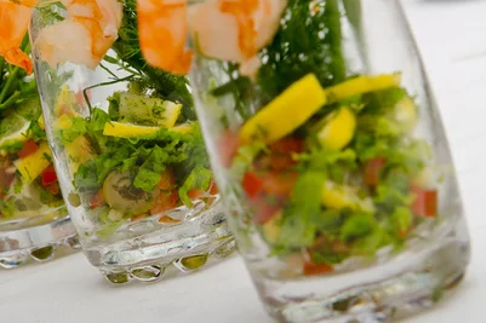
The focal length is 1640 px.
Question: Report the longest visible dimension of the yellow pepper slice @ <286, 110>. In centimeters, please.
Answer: Approx. 2.7 cm

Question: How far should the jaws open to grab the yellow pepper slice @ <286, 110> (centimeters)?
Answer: Approx. 1.0 cm

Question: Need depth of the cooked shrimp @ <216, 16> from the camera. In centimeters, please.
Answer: Approx. 46.4 cm

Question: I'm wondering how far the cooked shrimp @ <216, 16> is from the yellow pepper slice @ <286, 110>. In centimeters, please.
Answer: Approx. 3.3 cm

